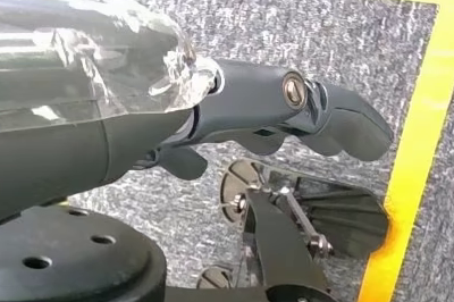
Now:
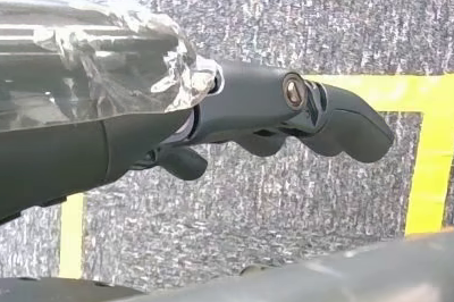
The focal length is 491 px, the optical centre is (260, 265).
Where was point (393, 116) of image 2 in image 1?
[406, 6]
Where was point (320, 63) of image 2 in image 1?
out of view
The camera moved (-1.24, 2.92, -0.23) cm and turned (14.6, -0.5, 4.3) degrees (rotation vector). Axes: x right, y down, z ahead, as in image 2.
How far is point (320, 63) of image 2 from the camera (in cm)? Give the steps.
Match in image 1: out of view, so can't triangulate
Depth by eye: about 60.7 cm
